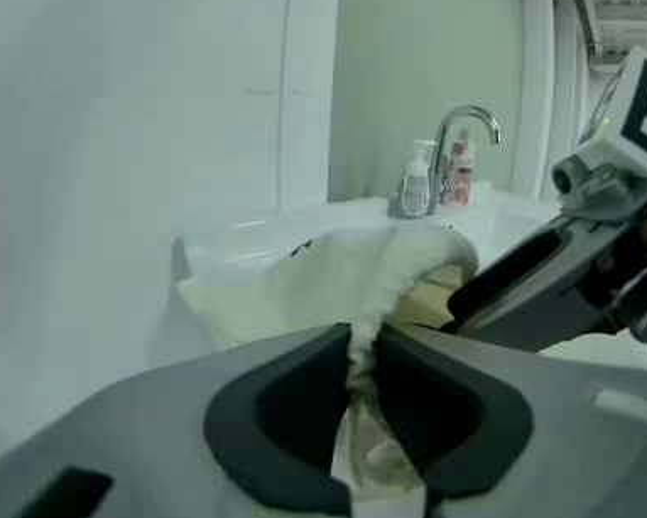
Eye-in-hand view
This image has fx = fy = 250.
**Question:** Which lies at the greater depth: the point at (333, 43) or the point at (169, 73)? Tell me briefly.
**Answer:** Probably the point at (333, 43).

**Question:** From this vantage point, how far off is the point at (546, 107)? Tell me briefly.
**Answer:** About 105 centimetres from the camera.

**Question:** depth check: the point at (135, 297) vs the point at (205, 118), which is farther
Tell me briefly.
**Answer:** The point at (135, 297) sits farther back.

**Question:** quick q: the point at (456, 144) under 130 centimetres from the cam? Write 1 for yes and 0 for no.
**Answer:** 1

